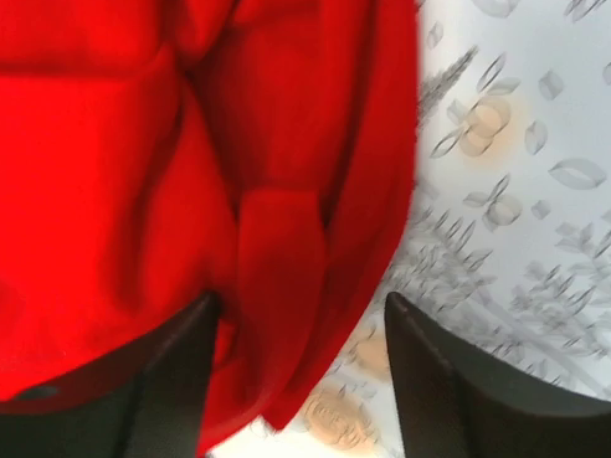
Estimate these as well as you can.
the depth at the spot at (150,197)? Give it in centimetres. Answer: approximately 13.8 cm
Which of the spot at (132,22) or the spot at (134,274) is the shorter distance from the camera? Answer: the spot at (132,22)
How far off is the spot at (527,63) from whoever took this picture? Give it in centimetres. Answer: approximately 11.1 cm
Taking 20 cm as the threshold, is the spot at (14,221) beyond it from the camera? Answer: nope
